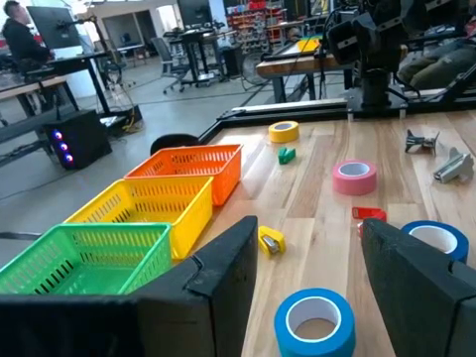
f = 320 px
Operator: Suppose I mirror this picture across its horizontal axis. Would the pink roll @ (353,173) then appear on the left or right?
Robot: Right
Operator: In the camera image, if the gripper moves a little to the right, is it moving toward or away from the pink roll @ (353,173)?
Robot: Toward
